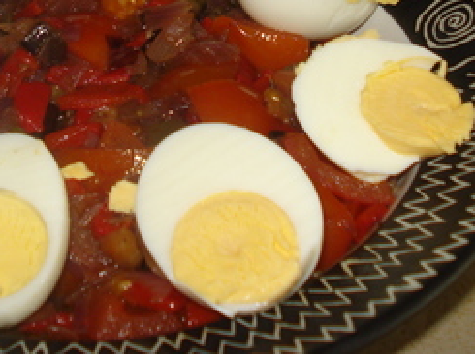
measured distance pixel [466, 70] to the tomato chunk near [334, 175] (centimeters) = 5.1
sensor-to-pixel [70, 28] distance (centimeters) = 46.2
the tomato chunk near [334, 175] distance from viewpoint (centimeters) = 41.8
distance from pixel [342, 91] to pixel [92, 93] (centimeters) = 7.6
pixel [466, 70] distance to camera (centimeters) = 43.2
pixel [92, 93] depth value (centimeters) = 44.5
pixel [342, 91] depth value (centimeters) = 42.6
